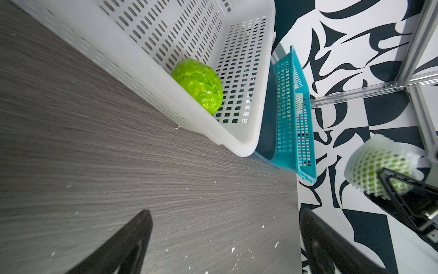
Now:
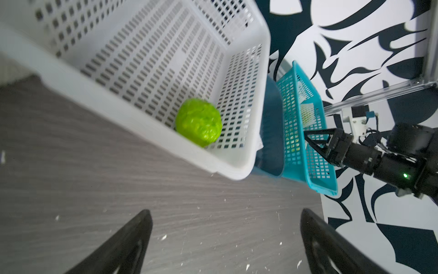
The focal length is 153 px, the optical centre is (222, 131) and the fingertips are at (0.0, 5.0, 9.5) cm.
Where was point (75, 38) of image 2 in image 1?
out of view
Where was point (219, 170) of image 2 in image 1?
[226, 142]
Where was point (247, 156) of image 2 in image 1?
[251, 132]
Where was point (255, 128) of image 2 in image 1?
[260, 103]
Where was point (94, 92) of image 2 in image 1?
out of view
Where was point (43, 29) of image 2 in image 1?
out of view
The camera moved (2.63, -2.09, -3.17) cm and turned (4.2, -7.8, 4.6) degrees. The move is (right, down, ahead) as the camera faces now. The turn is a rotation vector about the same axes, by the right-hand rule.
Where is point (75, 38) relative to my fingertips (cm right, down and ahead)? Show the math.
In image 1: out of view, so can't triangulate
Depth ≈ 16.6 cm
Right of the camera ≈ -16.1 cm
Down from the camera ≈ -9.5 cm
Offset = (right, down, depth) - fingertips = (-16.1, -9.5, 16.6) - (0.0, 5.0, 9.5) = (-16.1, -14.5, 7.1) cm
Between the fingers? no
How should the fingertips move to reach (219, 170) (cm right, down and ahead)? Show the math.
In image 1: (226, 142)
Lens distortion: small
Without the rotation = (226, 142) rotated by (-4.2, 7.8, -4.6) degrees = (249, 152)
Parallax in x = 249 - 219 = 30 px
Pixels from centre = 249 - 222 = 27 px
Depth = (focal length × move right - pixels from centre × move ahead) / parallax = (153 × 2.63 - 27 × (-3.17)) / 30 = (402.39 - (-85.59)) / 30 = 487.98 / 30 = 16.3 cm
Right of the camera ≈ -0.4 cm
Down from the camera ≈ 3.8 cm
Offset = (right, down, depth) - fingertips = (-0.4, 3.8, 16.3) - (0.0, 5.0, 9.5) = (-0.4, -1.2, 6.8) cm
Between the fingers? no
